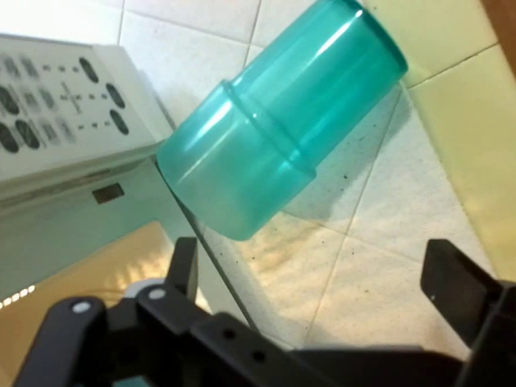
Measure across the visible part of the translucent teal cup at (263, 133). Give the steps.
Physical size ≈ 14.3 cm
Edges: (187, 206), (379, 25)
Size in the image = √((379 - 187)² + (206 - 25)²) = 264 px
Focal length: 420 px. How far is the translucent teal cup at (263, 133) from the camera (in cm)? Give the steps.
Distance = focal length · physical size / size in the image = 420 · 14.3 / 264 = 22.8 cm
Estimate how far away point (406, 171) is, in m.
0.283
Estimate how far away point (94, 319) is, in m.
0.103
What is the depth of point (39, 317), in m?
0.380
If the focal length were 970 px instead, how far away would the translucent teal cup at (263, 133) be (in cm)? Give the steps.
Distance = focal length · physical size / size in the image = 970 · 14.3 / 264 = 52.5 cm
